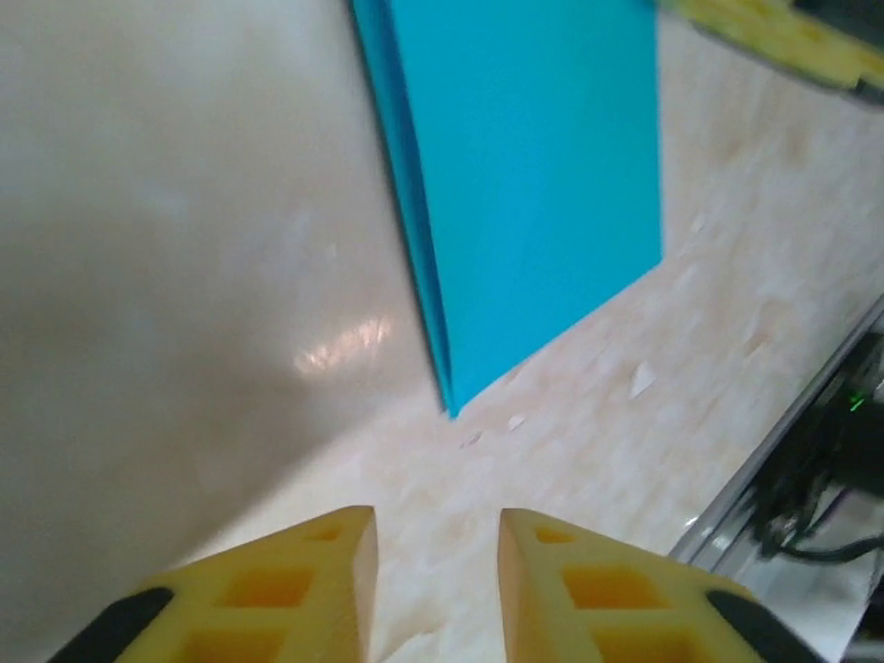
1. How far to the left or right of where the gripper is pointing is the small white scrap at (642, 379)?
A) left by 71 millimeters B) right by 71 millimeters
B
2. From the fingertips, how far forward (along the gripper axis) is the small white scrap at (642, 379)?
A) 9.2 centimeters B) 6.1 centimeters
A
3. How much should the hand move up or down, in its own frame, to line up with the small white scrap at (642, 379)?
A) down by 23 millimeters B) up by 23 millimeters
A
